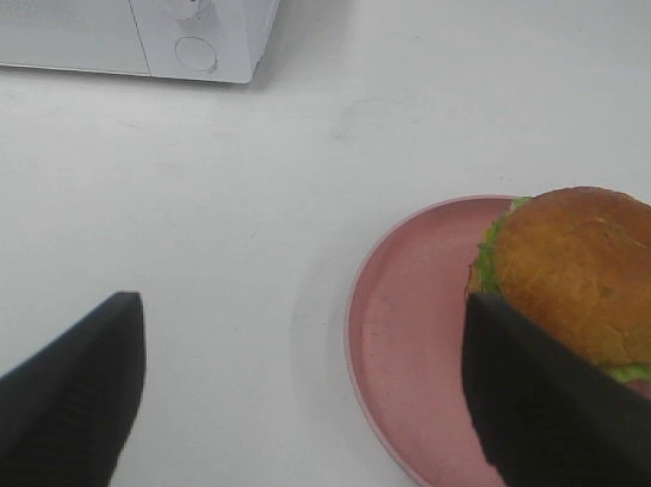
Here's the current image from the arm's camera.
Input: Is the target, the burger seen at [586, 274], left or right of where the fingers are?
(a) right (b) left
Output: a
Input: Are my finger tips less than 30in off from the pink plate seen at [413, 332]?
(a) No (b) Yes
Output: b
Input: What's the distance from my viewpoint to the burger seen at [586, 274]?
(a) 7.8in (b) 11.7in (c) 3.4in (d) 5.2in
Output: b
